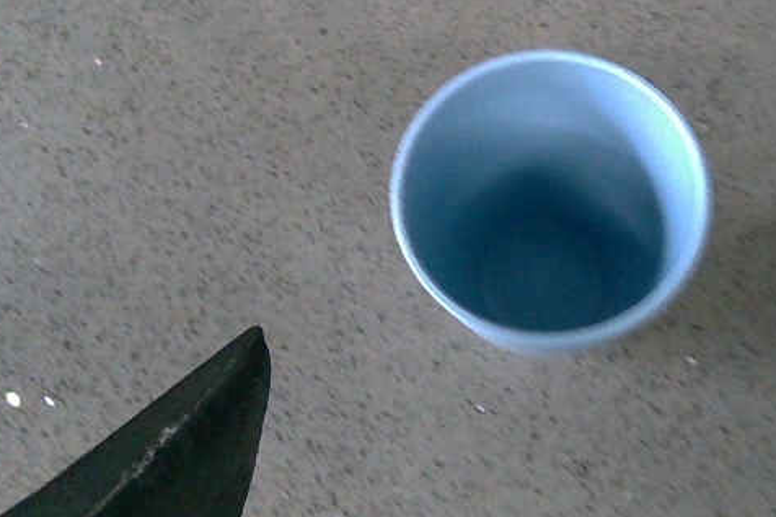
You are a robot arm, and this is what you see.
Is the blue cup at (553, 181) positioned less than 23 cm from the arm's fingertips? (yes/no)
yes
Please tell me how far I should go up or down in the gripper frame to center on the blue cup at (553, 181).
down: 3.6 cm
